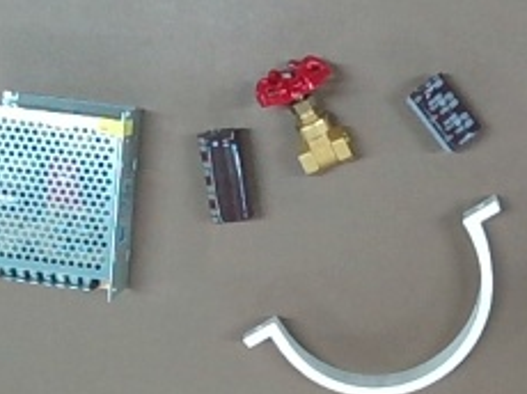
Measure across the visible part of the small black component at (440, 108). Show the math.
Real span ≈ 4.8 cm
Edge pixels: (422, 85), (466, 143)
Span in the image = √((466 − 422)² + (143 − 85)²) = 73 px
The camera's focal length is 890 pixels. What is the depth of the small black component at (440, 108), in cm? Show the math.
Depth = focal length × real span ÷ span in the image = 890 × 4.8 ÷ 73 = 58.5 cm
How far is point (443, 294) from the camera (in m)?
0.627
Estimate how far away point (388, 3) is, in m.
0.597
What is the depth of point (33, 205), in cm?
59.8
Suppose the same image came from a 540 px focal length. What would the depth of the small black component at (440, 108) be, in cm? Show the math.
Depth = focal length × real span ÷ span in the image = 540 × 4.8 ÷ 73 = 35.5 cm
